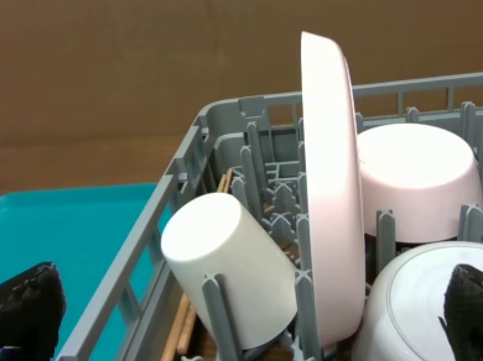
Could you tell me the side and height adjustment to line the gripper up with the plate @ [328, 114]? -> 3.2 cm to the right and 0.9 cm up
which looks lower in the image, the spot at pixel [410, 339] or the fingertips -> the spot at pixel [410, 339]
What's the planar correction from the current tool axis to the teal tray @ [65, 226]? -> 21.9 cm to the left and 21.5 cm down
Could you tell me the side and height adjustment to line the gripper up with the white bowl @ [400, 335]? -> 6.3 cm to the right and 7.7 cm down
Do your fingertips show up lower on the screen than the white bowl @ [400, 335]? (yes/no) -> no
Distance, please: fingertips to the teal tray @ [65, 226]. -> about 43.3 cm
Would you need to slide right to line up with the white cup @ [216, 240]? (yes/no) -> no
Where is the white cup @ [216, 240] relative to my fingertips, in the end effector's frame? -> 2.2 cm to the left, 8.1 cm down and 11.7 cm forward
